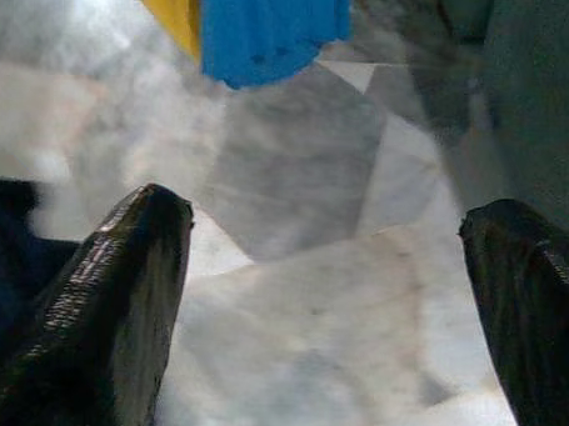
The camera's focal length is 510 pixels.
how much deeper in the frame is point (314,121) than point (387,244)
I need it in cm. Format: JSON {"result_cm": 14.5}
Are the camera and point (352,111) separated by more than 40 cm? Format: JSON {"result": true}
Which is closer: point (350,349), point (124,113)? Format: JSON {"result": "point (350,349)"}
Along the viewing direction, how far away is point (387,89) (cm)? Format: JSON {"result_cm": 107.5}
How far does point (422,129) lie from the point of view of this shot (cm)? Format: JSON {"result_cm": 101.4}
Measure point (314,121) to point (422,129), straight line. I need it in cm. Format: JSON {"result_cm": 21.9}
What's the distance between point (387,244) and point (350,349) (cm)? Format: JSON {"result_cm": 19.9}
